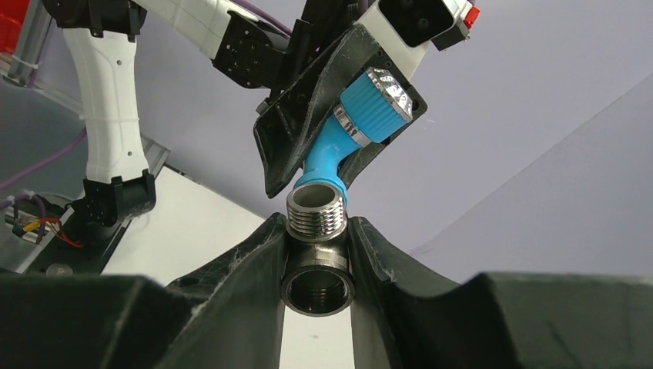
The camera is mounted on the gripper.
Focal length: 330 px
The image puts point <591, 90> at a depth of 743 mm.
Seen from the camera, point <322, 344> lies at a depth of 701 mm.
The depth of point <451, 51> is 676 mm.
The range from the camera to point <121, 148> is 445 mm.
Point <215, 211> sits 754 mm from the camera.
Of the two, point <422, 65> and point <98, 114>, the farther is point <422, 65>.
